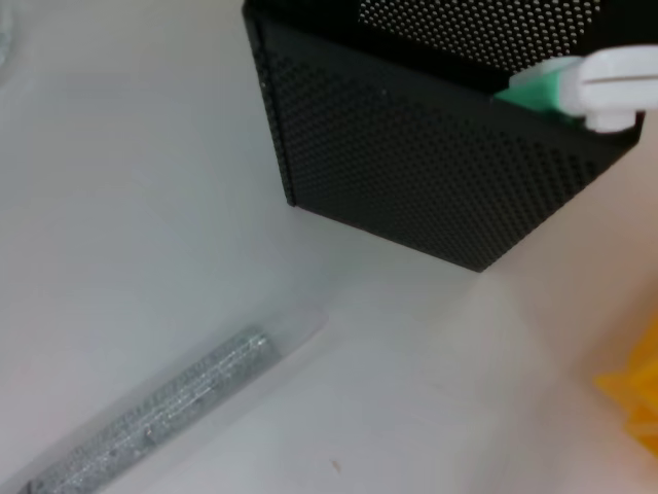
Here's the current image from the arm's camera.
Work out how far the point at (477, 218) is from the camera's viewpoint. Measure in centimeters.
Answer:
16.0 centimeters
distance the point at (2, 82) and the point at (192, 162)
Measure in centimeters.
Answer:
7.4 centimeters
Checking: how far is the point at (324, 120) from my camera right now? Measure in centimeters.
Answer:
13.6 centimeters
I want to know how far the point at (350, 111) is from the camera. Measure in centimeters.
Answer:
12.7 centimeters
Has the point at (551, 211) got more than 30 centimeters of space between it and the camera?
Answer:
No
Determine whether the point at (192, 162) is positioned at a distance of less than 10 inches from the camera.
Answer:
Yes
